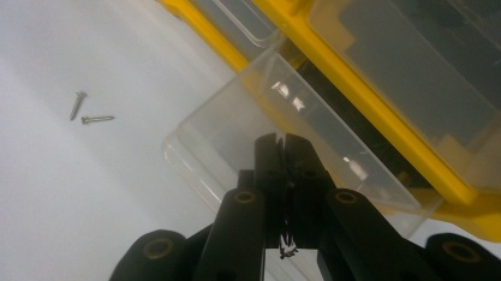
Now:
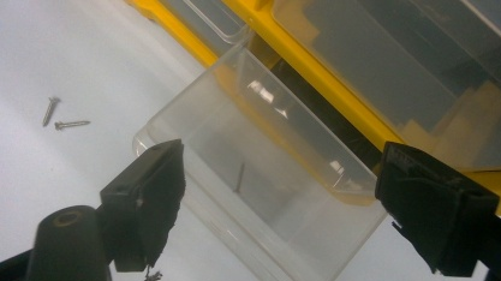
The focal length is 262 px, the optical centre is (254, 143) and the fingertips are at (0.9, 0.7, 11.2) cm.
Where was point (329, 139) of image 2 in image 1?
[350, 141]
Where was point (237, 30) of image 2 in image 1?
[268, 34]
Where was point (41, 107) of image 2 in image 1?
[68, 101]
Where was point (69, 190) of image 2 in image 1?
[94, 183]
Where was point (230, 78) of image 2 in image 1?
[256, 81]
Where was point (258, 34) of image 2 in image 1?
[290, 38]
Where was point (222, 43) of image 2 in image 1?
[251, 45]
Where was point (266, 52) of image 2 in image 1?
[293, 52]
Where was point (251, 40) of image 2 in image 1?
[282, 44]
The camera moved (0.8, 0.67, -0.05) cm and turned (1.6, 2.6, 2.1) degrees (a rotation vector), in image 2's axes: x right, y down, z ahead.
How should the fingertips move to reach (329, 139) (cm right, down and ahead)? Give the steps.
In image 1: (350, 141)
Lens distortion: small
With the camera's turn undone = (350, 141) rotated by (-1.6, -2.6, -2.1) degrees = (337, 145)
Disparity in x = 337 - 329 = 8 px, too small to triangulate
Depth ≈ 14.0 cm
Right of the camera = (x - centre x) × depth / focal length = (329 - 254) × 14.0 / 262 = 4.0 cm
Down from the camera = (y - centre y) × depth / focal length = (139 - 143) × 14.0 / 262 = -0.2 cm
Offset = (right, down, depth) - fingertips = (4.0, -0.2, 14.0) - (0.9, 0.7, 11.2) = (3.1, -0.9, 2.8) cm
Between the fingers? no
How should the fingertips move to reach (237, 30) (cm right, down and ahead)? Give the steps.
In image 1: (268, 34)
Lens distortion: small
With the camera's turn undone = (268, 34) rotated by (-1.6, -2.6, -2.1) degrees = (252, 42)
Disparity in x = 252 - 237 = 15 px
Pixels from centre = 252 - 254 = -2 px
Depth = (focal length × move right - pixels from centre × move ahead) / disparity = (262 × 0.8 - (-2) × (-0.05)) / 15 = (209.6 - 0.1) / 15 = 209.5 / 15 = 14.0 cm
Right of the camera = (x - centre x) × depth / focal length = (237 - 254) × 14.0 / 262 = -0.9 cm
Down from the camera = (y - centre y) × depth / focal length = (30 - 143) × 14.0 / 262 = -6.0 cm
Offset = (right, down, depth) - fingertips = (-0.9, -6.0, 14.0) - (0.9, 0.7, 11.2) = (-1.8, -6.7, 2.8) cm
Between the fingers? no
